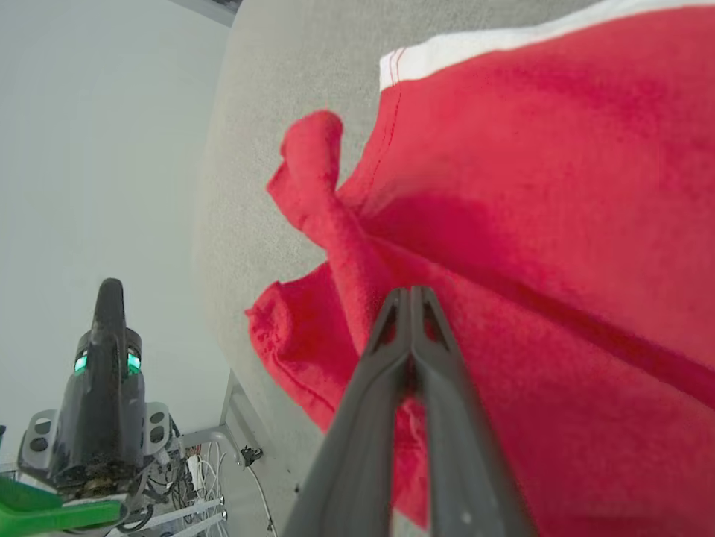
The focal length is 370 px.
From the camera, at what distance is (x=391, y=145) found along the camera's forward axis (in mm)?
195

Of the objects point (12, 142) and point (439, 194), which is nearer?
point (439, 194)

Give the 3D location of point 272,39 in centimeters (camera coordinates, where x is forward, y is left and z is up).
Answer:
(39.6, 8.9, 24.2)

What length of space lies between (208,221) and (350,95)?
28.1 centimetres

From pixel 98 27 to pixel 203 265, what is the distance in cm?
70.8

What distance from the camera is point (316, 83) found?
0.304 m

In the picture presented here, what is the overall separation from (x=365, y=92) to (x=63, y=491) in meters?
0.310

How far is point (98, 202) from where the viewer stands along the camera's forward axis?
0.929 metres

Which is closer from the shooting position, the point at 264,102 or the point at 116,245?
the point at 264,102

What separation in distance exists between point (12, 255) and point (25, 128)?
0.282 metres

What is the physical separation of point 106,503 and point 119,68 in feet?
3.046

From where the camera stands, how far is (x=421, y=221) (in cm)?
16.8

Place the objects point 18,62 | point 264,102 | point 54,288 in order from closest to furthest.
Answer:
point 264,102 < point 18,62 < point 54,288

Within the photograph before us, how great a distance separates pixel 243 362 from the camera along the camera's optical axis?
0.343 meters

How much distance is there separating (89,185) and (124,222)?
0.113 metres

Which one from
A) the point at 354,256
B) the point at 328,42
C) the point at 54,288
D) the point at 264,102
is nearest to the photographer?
the point at 354,256

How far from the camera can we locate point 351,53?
27.1cm

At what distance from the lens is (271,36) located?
40.1cm

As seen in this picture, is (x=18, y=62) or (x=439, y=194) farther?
(x=18, y=62)

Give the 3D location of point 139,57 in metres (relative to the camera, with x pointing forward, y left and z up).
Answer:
(0.869, 0.491, 0.477)

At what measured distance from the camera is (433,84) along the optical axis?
0.590ft

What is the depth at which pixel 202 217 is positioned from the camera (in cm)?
49.5

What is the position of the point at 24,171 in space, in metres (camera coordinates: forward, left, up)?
(0.832, 0.707, 0.206)
